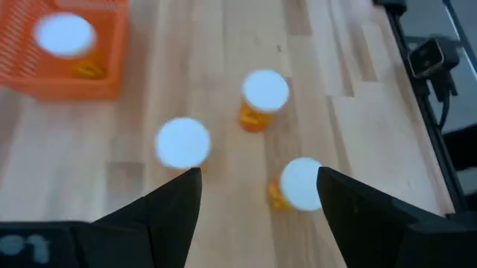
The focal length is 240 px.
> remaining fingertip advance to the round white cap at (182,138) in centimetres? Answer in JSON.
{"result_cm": 9.3}
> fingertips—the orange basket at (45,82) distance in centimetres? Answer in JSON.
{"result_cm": 22.2}
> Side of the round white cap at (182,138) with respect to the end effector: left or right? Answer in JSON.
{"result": "left"}
